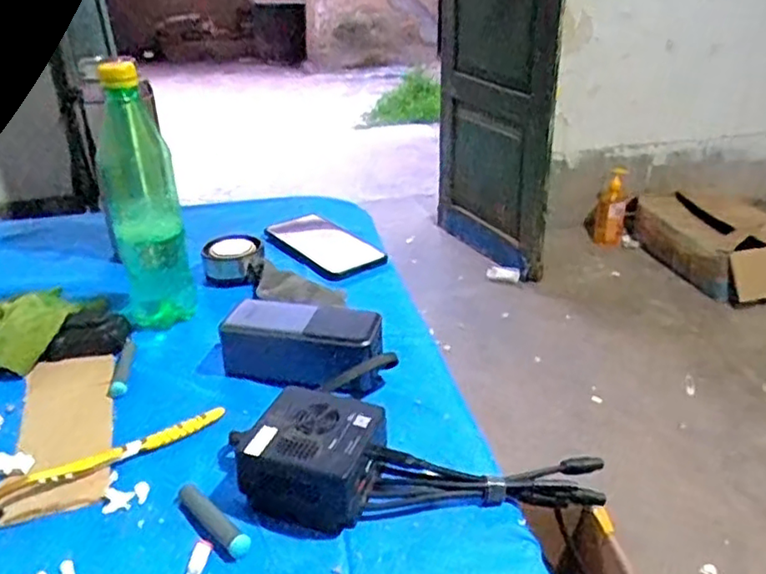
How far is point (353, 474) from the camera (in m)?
0.405
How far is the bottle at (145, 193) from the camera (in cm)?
61.2
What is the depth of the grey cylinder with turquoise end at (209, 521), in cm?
40.3
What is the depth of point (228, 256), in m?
0.690
